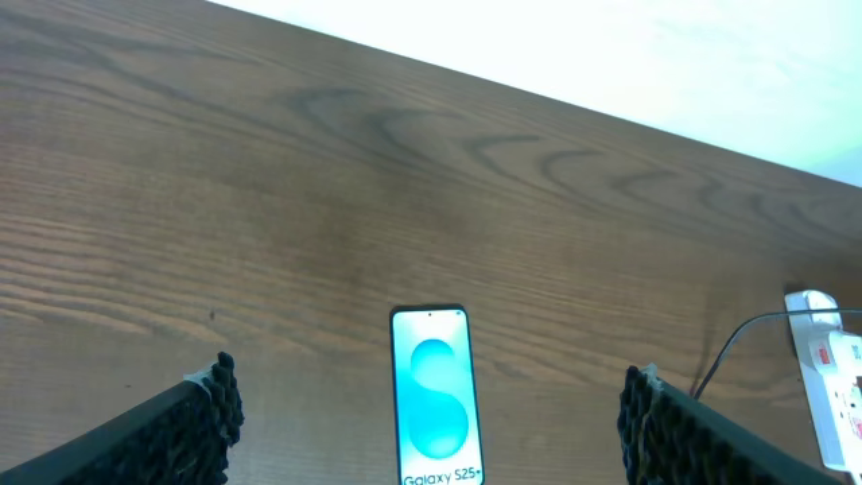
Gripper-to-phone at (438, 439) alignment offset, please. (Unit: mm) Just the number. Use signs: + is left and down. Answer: -3, 248
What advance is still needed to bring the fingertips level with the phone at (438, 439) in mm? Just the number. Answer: 194
